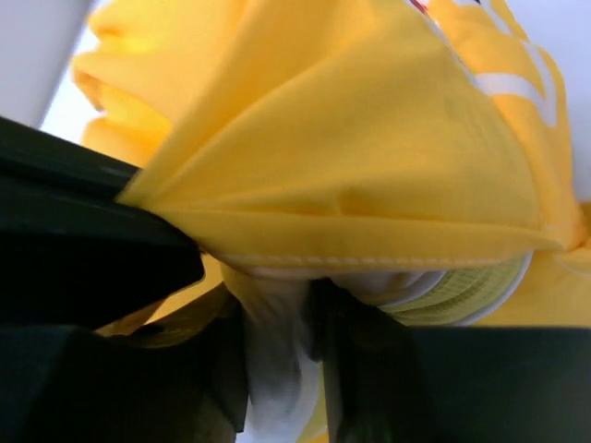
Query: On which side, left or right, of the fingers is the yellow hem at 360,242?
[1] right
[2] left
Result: [1] right
